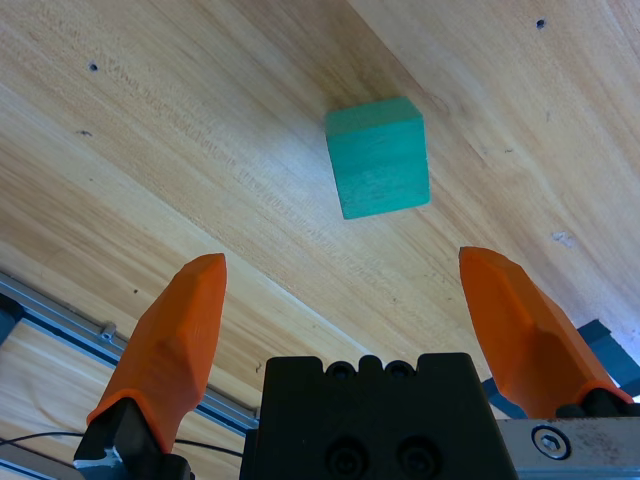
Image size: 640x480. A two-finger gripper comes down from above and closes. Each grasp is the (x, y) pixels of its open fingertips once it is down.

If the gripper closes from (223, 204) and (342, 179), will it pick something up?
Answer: No

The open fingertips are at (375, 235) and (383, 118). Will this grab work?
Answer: No

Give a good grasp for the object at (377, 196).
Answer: [[311, 162], [437, 135]]

